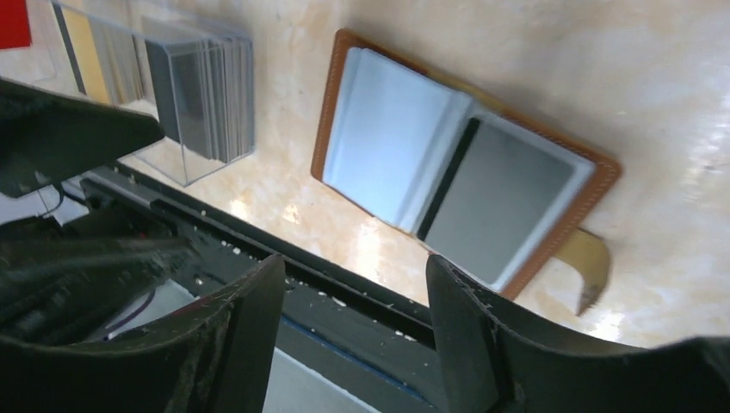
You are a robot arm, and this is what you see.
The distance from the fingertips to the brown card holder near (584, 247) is 12.0 cm.
